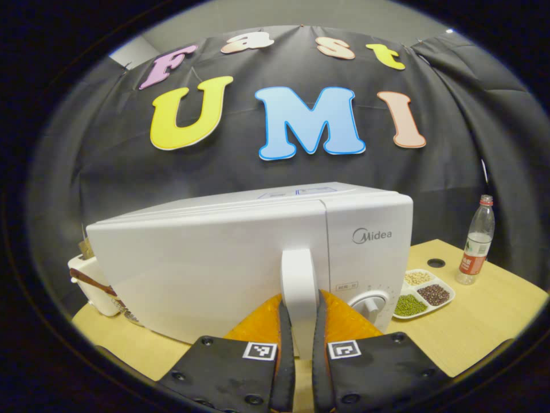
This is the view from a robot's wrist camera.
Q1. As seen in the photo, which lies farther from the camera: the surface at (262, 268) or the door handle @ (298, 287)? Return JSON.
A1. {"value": "surface at (262, 268)"}

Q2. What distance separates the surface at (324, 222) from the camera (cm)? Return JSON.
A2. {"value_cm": 12.9}

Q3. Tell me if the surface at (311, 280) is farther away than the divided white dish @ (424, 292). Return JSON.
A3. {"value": false}

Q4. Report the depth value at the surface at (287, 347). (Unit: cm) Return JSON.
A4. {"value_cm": 6.5}

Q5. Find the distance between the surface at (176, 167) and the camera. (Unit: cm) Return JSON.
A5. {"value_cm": 56.0}

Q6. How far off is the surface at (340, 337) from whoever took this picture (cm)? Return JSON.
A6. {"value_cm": 6.9}

